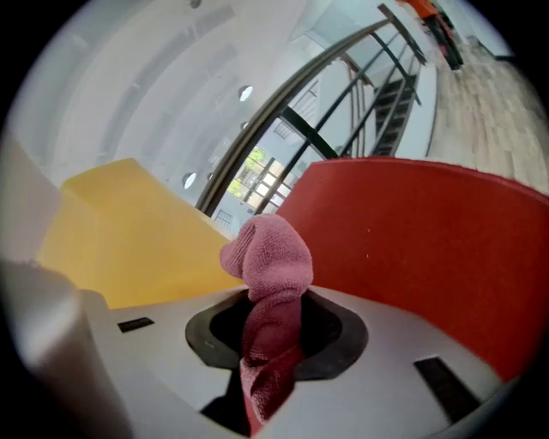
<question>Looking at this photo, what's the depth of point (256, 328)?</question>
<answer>6.7 centimetres</answer>
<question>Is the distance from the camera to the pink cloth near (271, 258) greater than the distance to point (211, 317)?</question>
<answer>yes</answer>
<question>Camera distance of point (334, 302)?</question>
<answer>6.3 centimetres</answer>
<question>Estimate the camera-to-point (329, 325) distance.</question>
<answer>5.8 centimetres</answer>
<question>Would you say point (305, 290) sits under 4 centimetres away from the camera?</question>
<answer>no</answer>
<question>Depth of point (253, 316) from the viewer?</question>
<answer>6.9 centimetres</answer>
